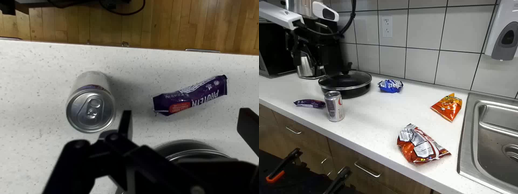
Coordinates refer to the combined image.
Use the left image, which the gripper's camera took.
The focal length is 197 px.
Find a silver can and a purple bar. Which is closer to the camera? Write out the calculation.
Silver can: pixel (91, 104), depth: about 21.8 cm
Purple bar: pixel (191, 96), depth: about 34.2 cm
Depths: 21.8 < 34.2
Closer: silver can
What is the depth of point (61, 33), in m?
1.145
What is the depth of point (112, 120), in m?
0.235
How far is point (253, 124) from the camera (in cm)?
13.5
